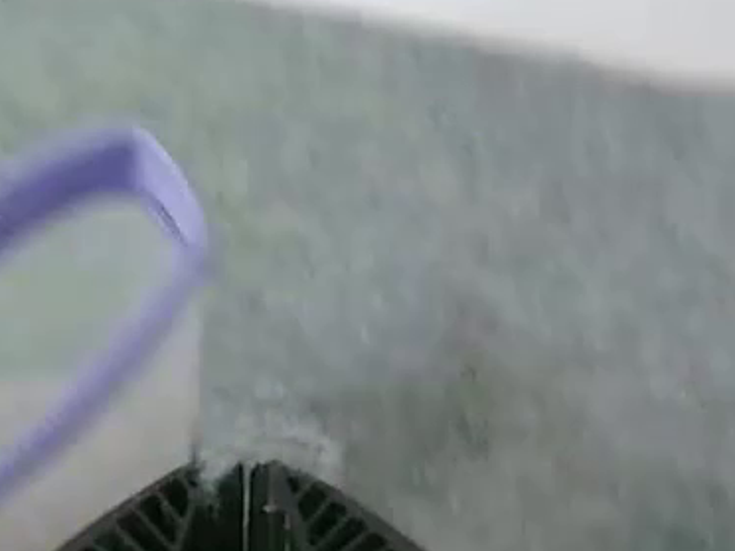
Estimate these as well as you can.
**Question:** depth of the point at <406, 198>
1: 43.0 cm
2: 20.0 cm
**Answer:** 1

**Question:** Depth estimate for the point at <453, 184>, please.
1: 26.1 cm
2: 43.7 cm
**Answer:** 2

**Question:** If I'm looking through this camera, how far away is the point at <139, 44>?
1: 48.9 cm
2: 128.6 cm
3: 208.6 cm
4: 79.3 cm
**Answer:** 1

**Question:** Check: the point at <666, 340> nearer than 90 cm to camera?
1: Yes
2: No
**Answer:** 1

